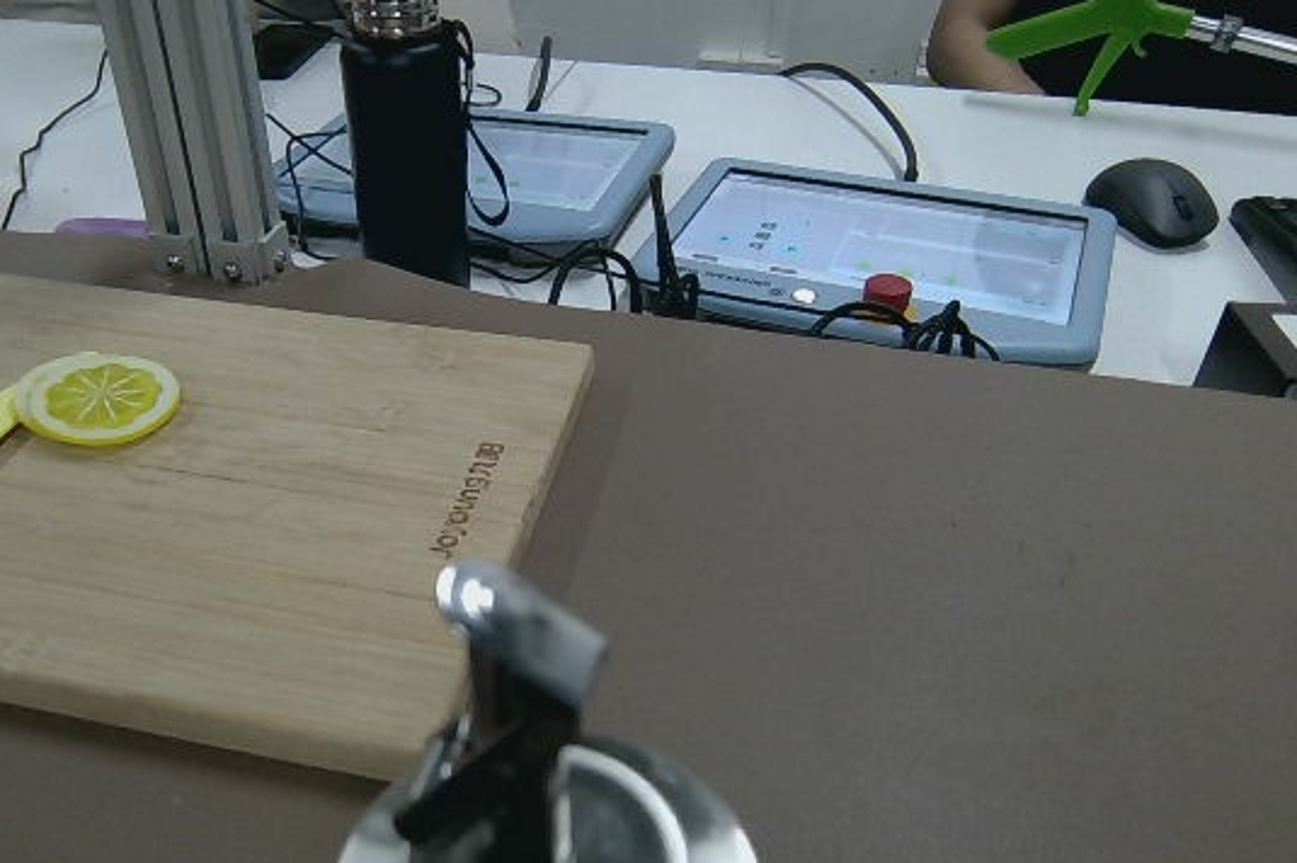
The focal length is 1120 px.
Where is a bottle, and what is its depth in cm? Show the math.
Pixel: (401, 61)
Endpoints: (347, 122), (463, 113)
Size in the image = sqrt((463 - 347)^2 + (122 - 113)^2) = 116 px
Physical size ≈ 6.9 cm
Distance from the camera = focal length * physical size / size in the image = 1120 * 6.9 / 116 = 66.6 cm
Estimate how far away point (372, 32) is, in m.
0.641
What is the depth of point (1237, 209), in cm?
83.9
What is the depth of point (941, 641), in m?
0.382
